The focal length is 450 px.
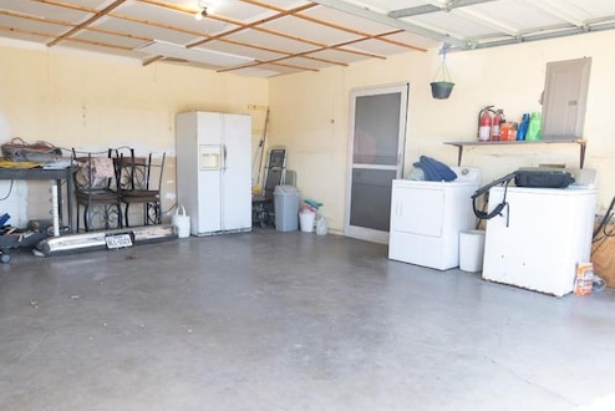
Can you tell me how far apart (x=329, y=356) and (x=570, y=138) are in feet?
11.4

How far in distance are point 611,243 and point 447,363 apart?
284 centimetres

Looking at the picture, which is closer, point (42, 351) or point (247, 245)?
point (42, 351)

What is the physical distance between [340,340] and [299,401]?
83 cm

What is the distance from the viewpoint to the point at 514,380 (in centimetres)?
263

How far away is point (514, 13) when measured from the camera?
14.1 feet

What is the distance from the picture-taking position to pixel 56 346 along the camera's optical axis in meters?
2.78

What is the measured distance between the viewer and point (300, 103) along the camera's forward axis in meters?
7.63

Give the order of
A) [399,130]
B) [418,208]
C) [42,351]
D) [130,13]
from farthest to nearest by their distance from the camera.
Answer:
[399,130], [418,208], [130,13], [42,351]

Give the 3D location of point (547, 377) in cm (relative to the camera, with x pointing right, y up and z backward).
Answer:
(137, -99, -267)

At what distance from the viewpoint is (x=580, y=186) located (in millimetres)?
4479

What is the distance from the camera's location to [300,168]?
768 centimetres

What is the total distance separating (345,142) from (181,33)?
291 centimetres

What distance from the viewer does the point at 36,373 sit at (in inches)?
96.0

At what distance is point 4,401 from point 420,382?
7.16ft

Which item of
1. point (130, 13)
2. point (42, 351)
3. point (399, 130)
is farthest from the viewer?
point (399, 130)

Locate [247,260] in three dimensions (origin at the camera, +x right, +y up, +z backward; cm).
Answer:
(-72, -65, -523)

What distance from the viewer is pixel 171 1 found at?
4064mm

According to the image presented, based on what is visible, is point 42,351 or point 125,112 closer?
point 42,351

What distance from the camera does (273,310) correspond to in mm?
3598

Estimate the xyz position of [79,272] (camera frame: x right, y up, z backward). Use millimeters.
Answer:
(-2380, -693, -4516)

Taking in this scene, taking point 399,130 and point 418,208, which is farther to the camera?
point 399,130

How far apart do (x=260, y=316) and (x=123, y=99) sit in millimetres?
4595
